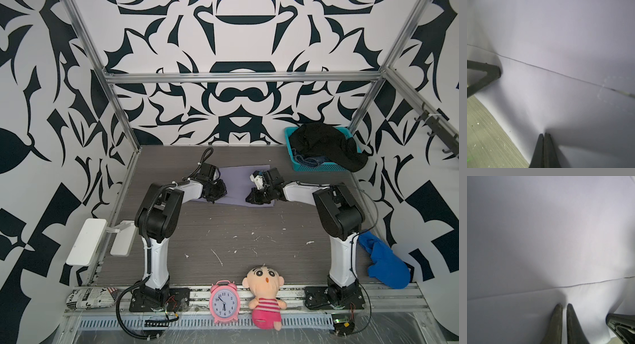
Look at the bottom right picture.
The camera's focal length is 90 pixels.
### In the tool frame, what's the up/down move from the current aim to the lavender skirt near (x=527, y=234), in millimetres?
70 up

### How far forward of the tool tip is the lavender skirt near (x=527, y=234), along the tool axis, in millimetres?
8

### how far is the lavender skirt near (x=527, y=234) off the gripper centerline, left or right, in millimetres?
26 left

